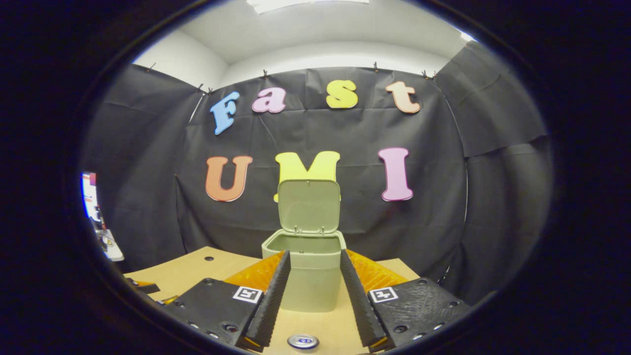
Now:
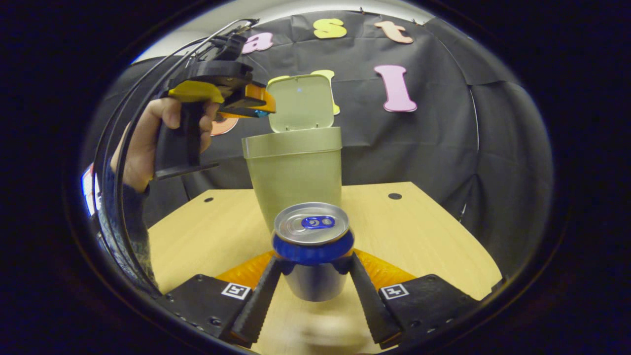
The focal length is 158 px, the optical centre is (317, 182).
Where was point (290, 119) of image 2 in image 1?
[299, 220]
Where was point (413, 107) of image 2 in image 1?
[409, 195]
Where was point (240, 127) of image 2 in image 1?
[245, 198]
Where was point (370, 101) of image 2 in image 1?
[370, 190]
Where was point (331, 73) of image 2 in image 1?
[337, 155]
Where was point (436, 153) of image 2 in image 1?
[425, 233]
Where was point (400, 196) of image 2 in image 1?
hidden
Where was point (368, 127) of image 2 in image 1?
[366, 215]
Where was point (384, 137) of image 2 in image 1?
[379, 224]
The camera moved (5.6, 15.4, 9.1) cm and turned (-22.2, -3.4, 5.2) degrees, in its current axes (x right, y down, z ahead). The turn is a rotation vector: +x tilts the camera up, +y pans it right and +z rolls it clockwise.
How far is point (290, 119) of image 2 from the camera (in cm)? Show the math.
In image 1: (299, 220)
Lens distortion: too large to triangulate
Estimated depth ≈ 42.4 cm
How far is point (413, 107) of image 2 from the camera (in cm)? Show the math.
In image 1: (409, 195)
Lens distortion: too large to triangulate
Estimated depth ≈ 53.5 cm
